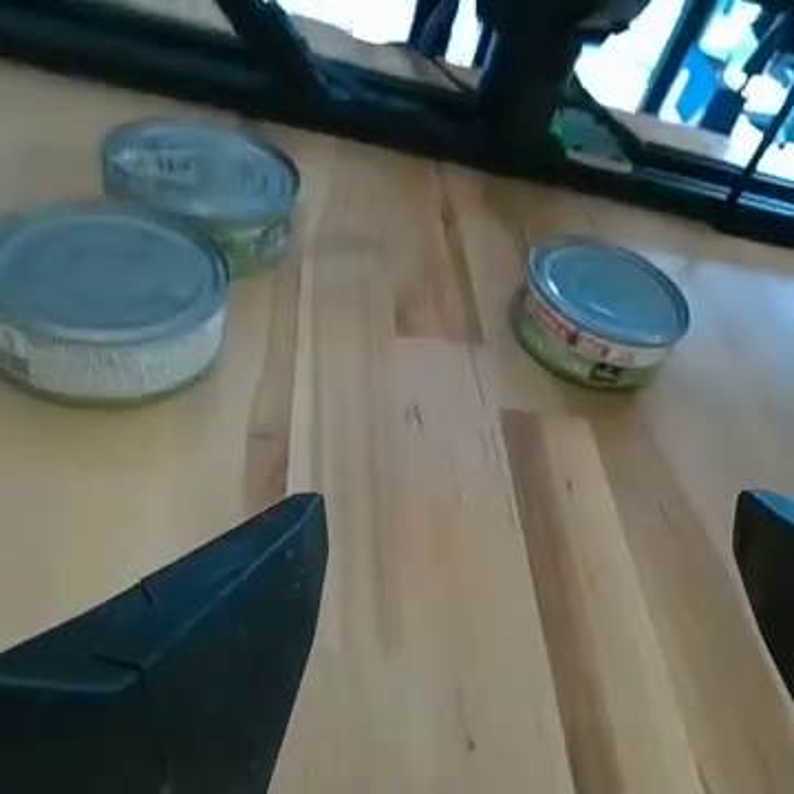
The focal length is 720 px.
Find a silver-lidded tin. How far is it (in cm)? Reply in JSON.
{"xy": [197, 168], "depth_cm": 32.8}
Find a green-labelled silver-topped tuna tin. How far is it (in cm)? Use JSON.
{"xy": [98, 276], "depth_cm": 25.7}
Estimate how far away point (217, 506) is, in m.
0.241
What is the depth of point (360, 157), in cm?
44.7
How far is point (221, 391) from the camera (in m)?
0.277
